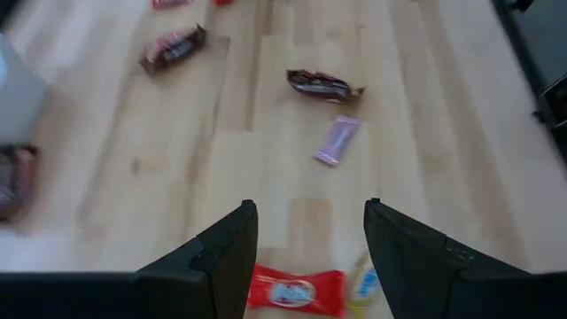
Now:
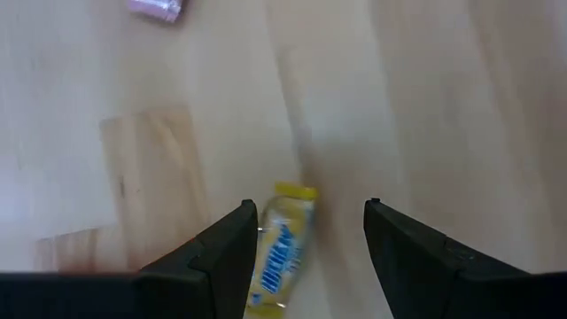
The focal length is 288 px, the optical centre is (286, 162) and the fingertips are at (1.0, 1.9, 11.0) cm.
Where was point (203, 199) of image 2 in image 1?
[331, 247]
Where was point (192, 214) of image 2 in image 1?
[325, 254]
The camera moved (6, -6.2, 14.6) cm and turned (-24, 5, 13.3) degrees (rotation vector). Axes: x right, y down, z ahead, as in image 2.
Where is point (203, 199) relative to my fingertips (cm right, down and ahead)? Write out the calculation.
Match in image 1: (331, 247)
Lens distortion: small
Corrected for the turn = (331, 247) rotated by (24, -5, -13.3) degrees = (308, 115)
Shift in x = 308 - 203 = 105 px
Pixels from centre = 308 - 286 = 22 px
Depth = (focal length * move right - pixels from centre * move ahead) / shift = (288 * 6 - 22 * 14.6) / 105 = (1728 - 321.2) / 105 = 1406.8 / 105 = 13.4 cm
Right of the camera = (x - centre x) * depth / focal length = (203 - 286) * 13.4 / 288 = -3.9 cm
Down from the camera = (y - centre y) * depth / focal length = (199 - 162) * 13.4 / 288 = 1.7 cm
Offset = (right, down, depth) - fingertips = (-3.9, 1.7, 13.4) - (1.0, 1.9, 11.0) = (-4.9, -0.2, 2.4) cm
Between the fingers? no
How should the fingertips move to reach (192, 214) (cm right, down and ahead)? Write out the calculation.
Match in image 1: (325, 254)
Lens distortion: small
Corrected for the turn = (325, 254) rotated by (24, -5, -13.3) degrees = (304, 123)
Shift in x = 304 - 192 = 112 px
Pixels from centre = 304 - 286 = 18 px
Depth = (focal length * move right - pixels from centre * move ahead) / shift = (288 * 6 - 18 * 14.6) / 112 = (1728 - 262.8) / 112 = 1465.2 / 112 = 13.1 cm
Right of the camera = (x - centre x) * depth / focal length = (192 - 286) * 13.1 / 288 = -4.3 cm
Down from the camera = (y - centre y) * depth / focal length = (214 - 162) * 13.1 / 288 = 2.4 cm
Offset = (right, down, depth) - fingertips = (-4.3, 2.4, 13.1) - (1.0, 1.9, 11.0) = (-5.3, 0.5, 2.1) cm
Between the fingers? no
